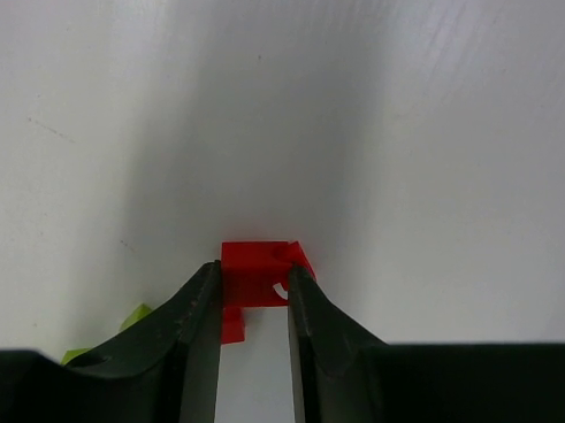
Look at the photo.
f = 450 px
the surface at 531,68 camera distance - 136 millimetres
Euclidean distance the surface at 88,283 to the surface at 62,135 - 53 millimetres
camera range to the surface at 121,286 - 157 millimetres
